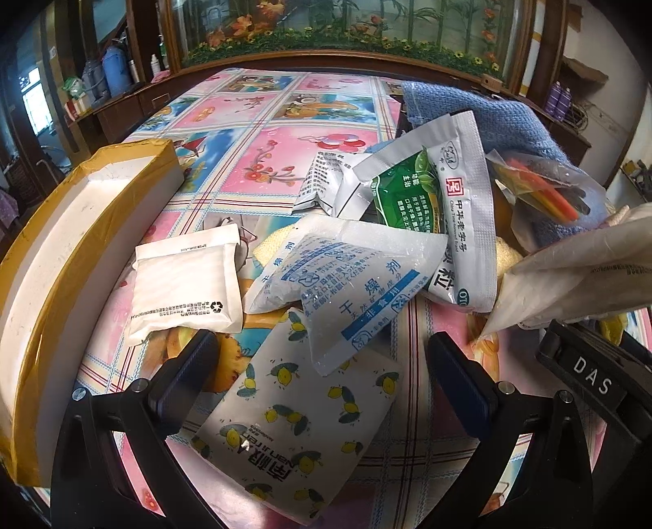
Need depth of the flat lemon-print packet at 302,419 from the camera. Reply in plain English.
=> 73 mm or so.
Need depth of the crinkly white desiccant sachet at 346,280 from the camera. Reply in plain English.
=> 85 mm or so.
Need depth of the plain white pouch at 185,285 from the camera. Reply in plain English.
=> 118 mm or so.
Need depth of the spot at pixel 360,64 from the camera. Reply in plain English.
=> 851 mm or so.
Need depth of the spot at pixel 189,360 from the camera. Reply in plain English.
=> 81 mm or so.
